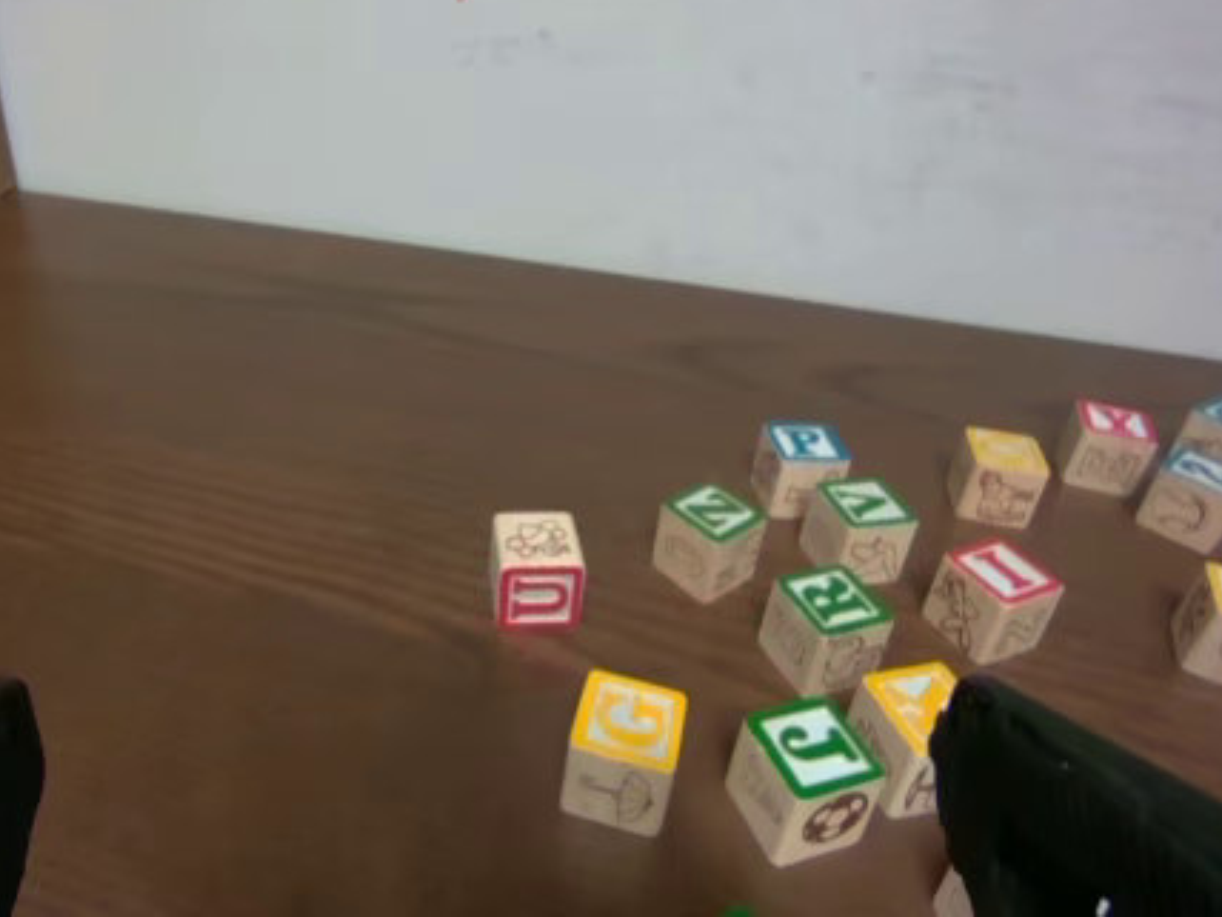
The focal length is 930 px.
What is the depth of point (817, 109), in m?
0.537
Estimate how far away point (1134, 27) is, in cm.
48.0
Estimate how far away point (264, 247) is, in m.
0.628
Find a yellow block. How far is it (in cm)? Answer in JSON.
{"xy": [629, 715], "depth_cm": 26.6}
